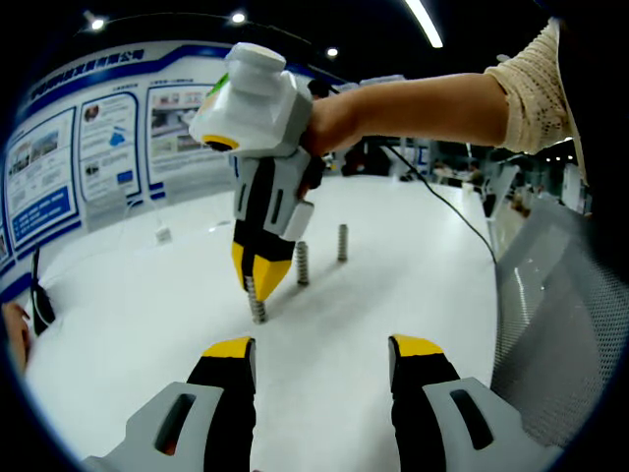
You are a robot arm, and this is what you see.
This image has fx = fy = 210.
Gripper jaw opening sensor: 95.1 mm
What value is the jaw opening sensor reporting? The jaw opening sensor reports 95.1 mm.
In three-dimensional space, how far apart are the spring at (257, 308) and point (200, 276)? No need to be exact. 0.15 m
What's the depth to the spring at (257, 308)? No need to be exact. The camera is 0.19 m from the spring at (257, 308).
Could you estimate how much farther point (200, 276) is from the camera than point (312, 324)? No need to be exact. About 0.08 m.
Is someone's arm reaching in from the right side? Yes, it is
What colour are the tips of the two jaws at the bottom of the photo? Yellow
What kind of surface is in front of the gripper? A smooth white tabletop
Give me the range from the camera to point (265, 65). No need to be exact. Around 0.08 m.
